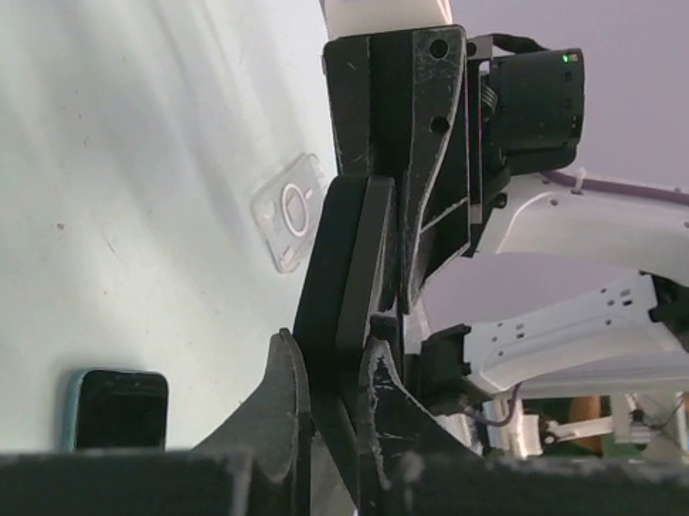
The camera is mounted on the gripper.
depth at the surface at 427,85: 24.4 cm
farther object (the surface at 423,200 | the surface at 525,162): the surface at 525,162
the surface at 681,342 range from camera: 44.5 cm
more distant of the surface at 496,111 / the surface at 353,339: the surface at 496,111
